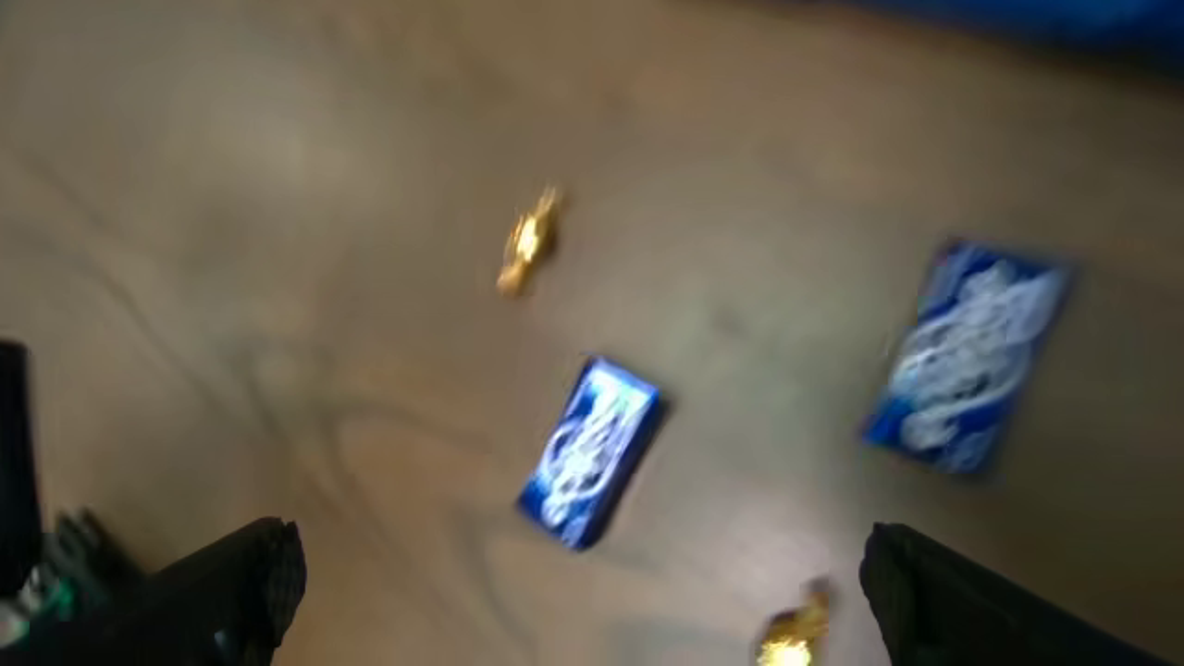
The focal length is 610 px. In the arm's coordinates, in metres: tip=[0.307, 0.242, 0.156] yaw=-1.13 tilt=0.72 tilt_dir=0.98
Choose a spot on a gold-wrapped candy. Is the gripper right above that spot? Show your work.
Gold-wrapped candy: pixel (531, 237)
Going straight down, the gripper lands at: (759, 455)
Offset right in the picture ≈ -0.103 m
Offset up in the picture ≈ 0.097 m
Picture right, in the arm's axes = (cos(yaw), sin(yaw)) = (cos(-1.13), sin(-1.13)) = (0.427, -0.904)
Picture up, in the arm's axes = (-sin(yaw), cos(yaw)) = (0.904, 0.427)
Move = offset right * picture right + offset up * picture up = -0.103 * (0.427, -0.904) + 0.097 * (0.904, 0.427) = (0.044, 0.135) m
Target = tip + move = (0.307, 0.242) + (0.044, 0.135) = (0.351, 0.377) m
Distance to move = sqrt(0.044^2 + 0.135^2) = 0.142 m
Lined up (within 0.02 m)? 0.142 >= 0.02, so no
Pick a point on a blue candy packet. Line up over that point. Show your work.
Blue candy packet: pixel (992, 295)
Going straight down, the gripper lands at: (759, 455)
Offset right in the picture ≈ 0.081 m
Offset up in the picture ≈ 0.058 m
Picture right, in the arm's axes = (cos(yaw), sin(yaw)) = (cos(-1.13), sin(-1.13)) = (0.427, -0.904)
Picture up, in the arm's axes = (-sin(yaw), cos(yaw)) = (0.904, 0.427)
Move = offset right * picture right + offset up * picture up = 0.081 * (0.427, -0.904) + 0.058 * (0.904, 0.427) = (0.087, -0.048) m
Target = tip + move = (0.307, 0.242) + (0.087, -0.048) = (0.394, 0.194) m
Distance to move = sqrt(0.087^2 + (-0.048)^2) = 0.099 m
Lined up before the move (within 0.02 m)? 0.099 >= 0.02, so no
